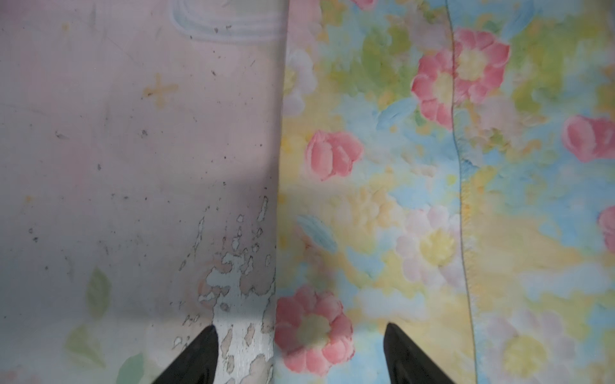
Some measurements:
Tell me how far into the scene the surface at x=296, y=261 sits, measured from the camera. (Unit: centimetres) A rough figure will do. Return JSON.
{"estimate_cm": 14}
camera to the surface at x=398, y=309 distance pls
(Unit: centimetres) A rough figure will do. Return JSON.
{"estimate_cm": 13}
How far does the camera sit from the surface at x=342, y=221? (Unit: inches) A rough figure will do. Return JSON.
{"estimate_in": 5}
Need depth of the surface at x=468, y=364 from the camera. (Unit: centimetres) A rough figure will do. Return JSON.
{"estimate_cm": 13}
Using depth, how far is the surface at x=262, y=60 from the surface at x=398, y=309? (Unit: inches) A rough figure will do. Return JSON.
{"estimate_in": 7}
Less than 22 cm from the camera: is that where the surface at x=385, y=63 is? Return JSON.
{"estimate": true}
